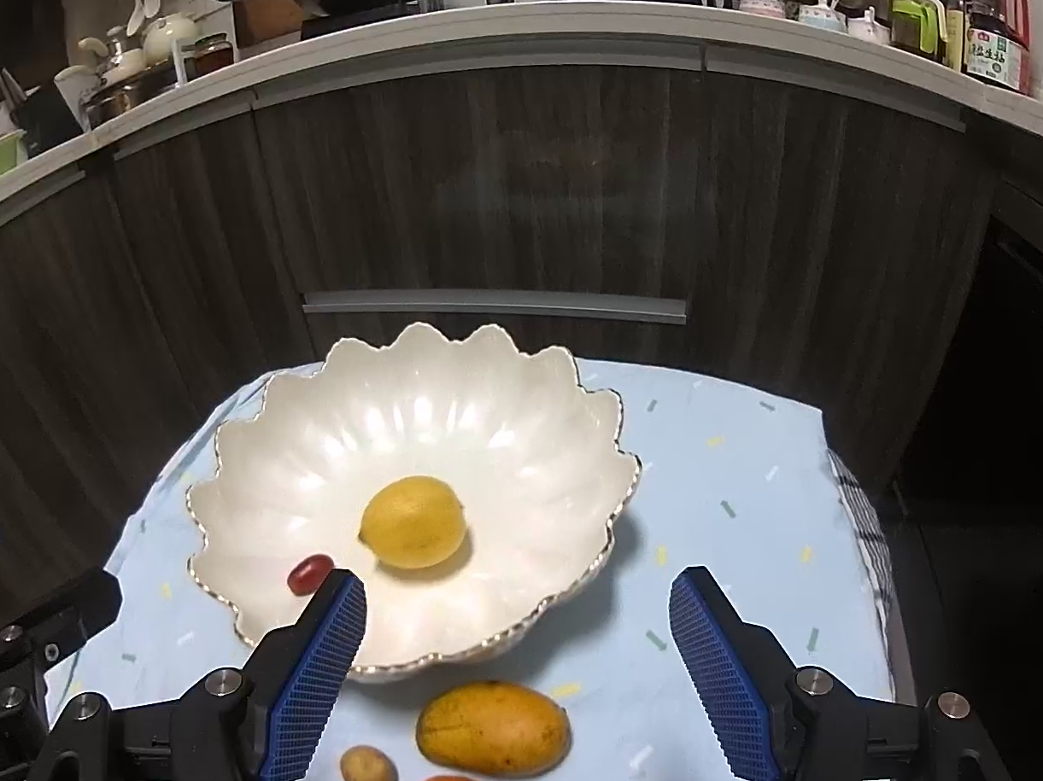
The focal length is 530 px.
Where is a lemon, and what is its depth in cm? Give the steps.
Location: (413, 522)
Opposite edges: (365, 545), (461, 504)
Span in the image = sqrt((461 - 365)**2 + (545 - 504)**2) = 104 px
Physical span ~ 6.1 cm
Depth = focal length * physical span / span in the image = 530 * 6.1 / 104 = 31.1 cm
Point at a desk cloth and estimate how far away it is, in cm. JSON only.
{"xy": [732, 497], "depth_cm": 34.8}
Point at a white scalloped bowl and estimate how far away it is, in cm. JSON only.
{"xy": [271, 471], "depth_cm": 35.6}
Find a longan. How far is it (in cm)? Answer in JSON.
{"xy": [366, 770], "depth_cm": 21.1}
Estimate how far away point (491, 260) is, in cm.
68.1
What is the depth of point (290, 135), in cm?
58.7
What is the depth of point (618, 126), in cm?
52.7
